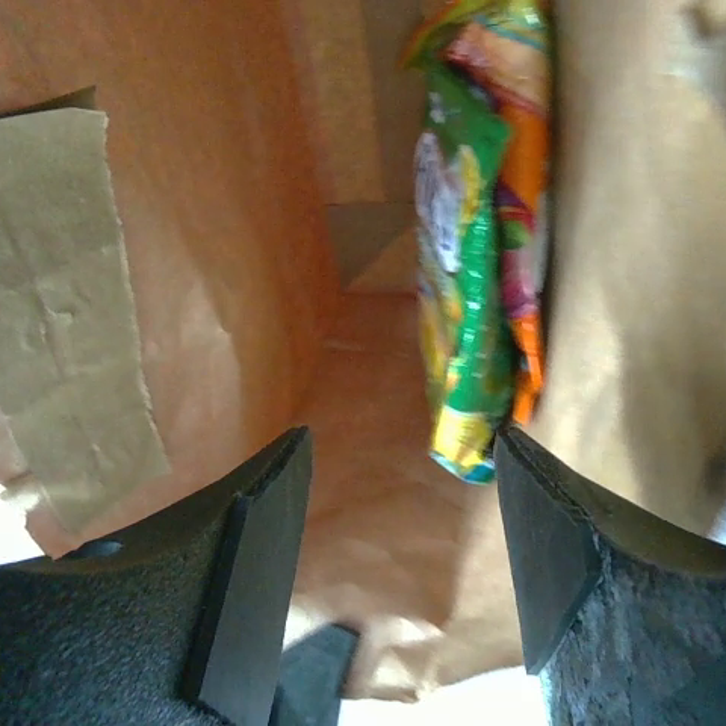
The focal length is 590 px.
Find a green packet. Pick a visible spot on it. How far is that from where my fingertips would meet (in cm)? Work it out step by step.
Where the fingertips would meet: at (403, 444), depth ≈ 14.9 cm
Green packet: at (466, 336), depth ≈ 22.8 cm
Forward = object depth - fingertip depth = 22.8 - 14.9 = 7.9 cm
Right of the fingertips ≈ 2.4 cm
Down from the fingertips ≈ -3.1 cm
Distance = √(forward² + right² + down²) = √(7.9² + 2.4² + (-3.1)²) = 8.8 cm
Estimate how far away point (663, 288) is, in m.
0.145
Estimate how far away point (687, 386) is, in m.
0.143
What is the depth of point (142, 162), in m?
0.186
